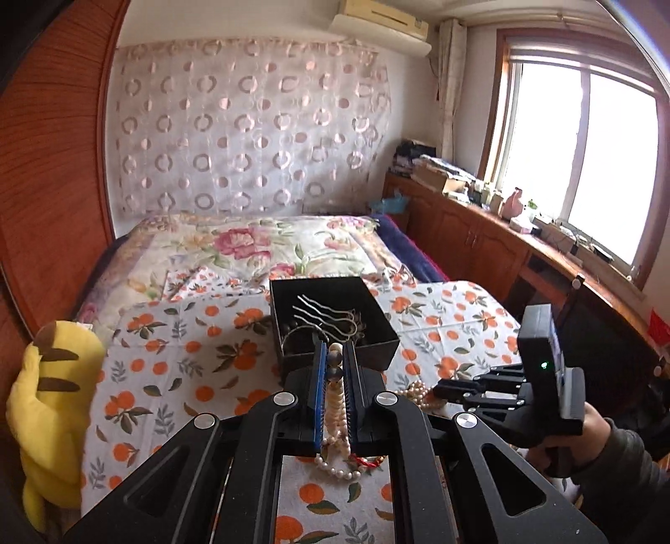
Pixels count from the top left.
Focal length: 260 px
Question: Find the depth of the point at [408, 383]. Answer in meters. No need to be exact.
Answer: 0.29 m

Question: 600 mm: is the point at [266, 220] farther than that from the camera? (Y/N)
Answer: Y

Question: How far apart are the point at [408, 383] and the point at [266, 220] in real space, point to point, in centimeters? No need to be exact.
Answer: 121 cm

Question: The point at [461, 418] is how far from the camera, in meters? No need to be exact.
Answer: 0.06 m

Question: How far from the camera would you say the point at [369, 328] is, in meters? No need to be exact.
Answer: 0.33 m

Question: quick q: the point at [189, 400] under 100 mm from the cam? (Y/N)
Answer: N

